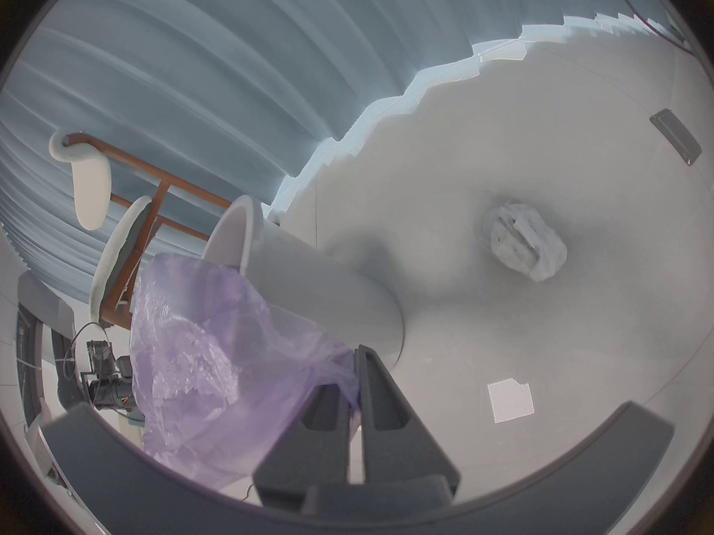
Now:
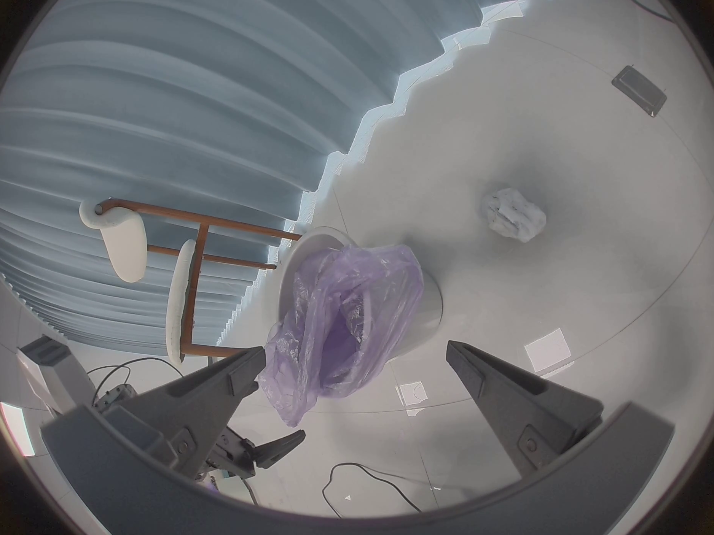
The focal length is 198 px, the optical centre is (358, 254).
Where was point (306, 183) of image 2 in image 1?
[288, 165]
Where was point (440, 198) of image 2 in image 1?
[432, 205]
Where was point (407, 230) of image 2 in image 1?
[383, 237]
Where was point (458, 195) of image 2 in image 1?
[454, 204]
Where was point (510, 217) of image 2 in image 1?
[529, 239]
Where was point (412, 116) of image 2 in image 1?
[420, 114]
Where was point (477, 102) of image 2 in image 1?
[497, 108]
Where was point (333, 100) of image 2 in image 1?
[338, 81]
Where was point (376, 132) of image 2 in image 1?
[377, 125]
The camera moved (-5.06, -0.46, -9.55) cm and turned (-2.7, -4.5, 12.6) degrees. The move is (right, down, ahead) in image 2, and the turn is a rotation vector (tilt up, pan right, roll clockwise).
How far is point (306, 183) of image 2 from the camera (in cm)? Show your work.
Same point in image 1: (288, 165)
Lens distortion: too large to triangulate
Depth ≈ 68.9 cm
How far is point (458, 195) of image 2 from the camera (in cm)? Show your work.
Same point in image 1: (454, 204)
Lens distortion: too large to triangulate
Depth ≈ 36.6 cm
